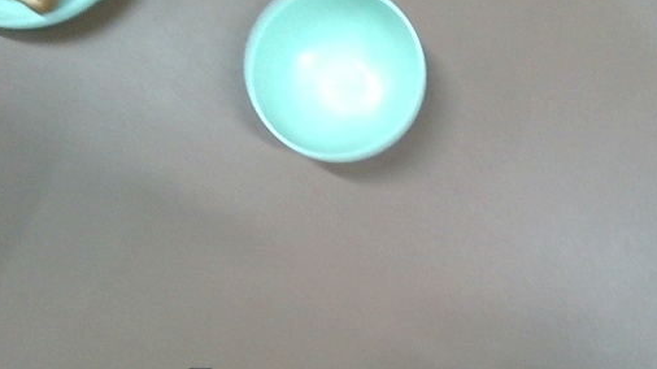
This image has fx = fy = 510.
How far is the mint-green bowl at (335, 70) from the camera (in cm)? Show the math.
Actual size ~ 13.6 cm
Opposite edges: (272, 133), (398, 7)
Size in the image = sqrt((398 - 272)**2 + (133 - 7)**2) = 178 px
Depth = focal length * actual size / size in the image = 510 * 13.6 / 178 = 39.0 cm
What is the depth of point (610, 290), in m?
0.452
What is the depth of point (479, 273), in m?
0.446
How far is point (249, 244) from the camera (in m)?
0.437
